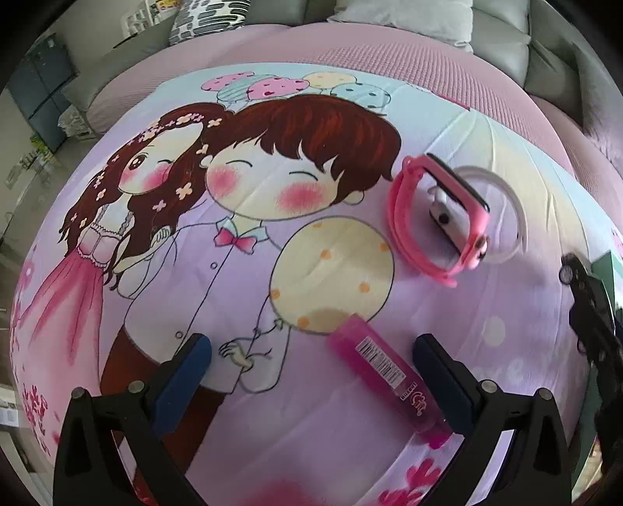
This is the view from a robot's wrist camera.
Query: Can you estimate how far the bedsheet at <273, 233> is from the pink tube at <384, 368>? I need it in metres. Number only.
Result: 0.089
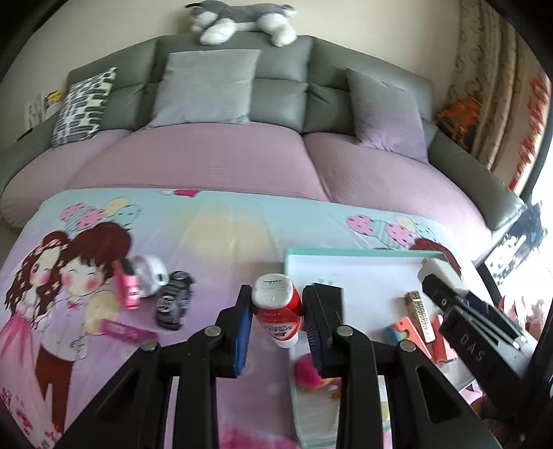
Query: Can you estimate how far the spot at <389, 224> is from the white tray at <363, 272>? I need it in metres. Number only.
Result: 0.161
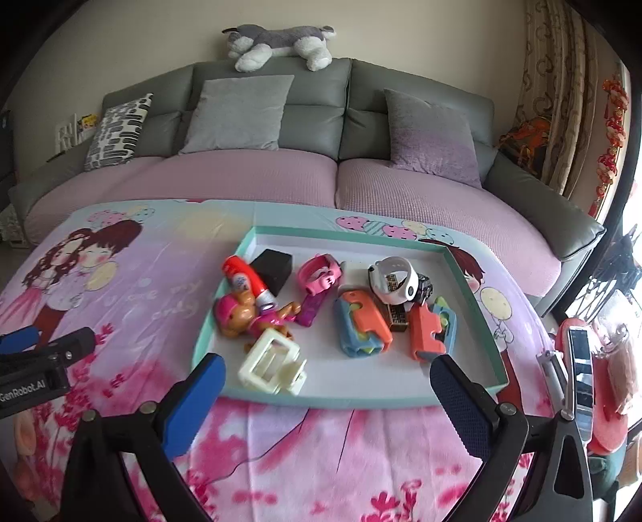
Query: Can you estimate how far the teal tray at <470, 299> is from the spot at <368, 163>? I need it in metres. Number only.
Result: 0.710
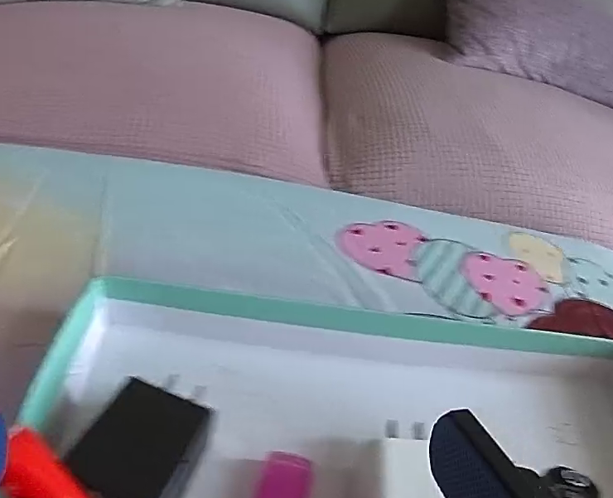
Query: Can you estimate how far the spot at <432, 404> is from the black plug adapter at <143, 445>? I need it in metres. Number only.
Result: 0.134
